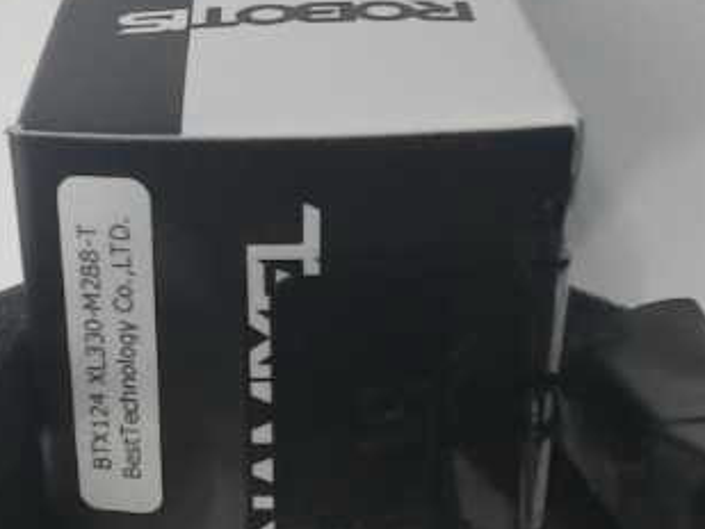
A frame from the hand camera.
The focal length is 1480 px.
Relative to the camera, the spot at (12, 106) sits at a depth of 17.7 cm.
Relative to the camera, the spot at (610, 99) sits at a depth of 18.1 cm.
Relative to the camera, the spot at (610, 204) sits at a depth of 18.8 cm.
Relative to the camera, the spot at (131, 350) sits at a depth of 13.0 cm.
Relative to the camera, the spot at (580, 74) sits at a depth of 17.9 cm.
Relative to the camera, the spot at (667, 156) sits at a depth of 18.5 cm.
